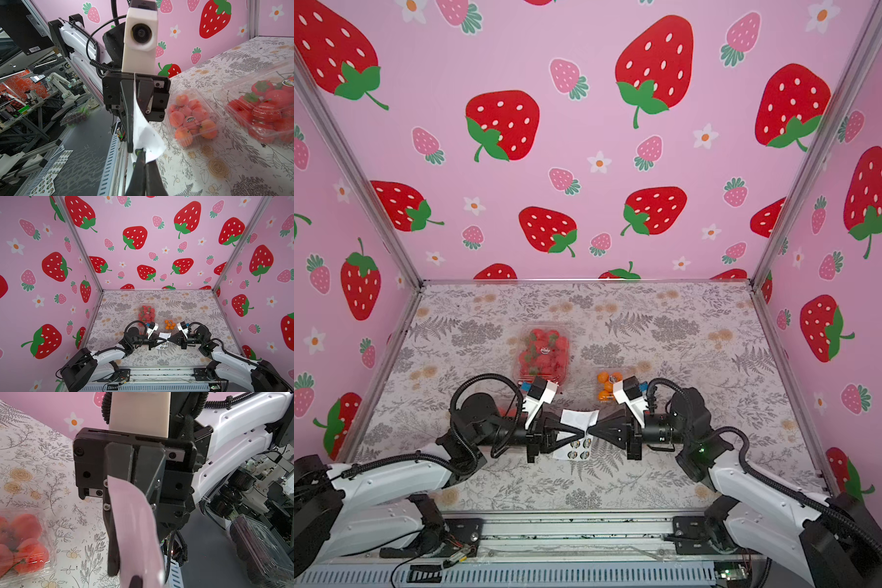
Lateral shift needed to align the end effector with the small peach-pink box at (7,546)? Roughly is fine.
Left: 16 cm.
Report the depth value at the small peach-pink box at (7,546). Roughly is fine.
24 cm.
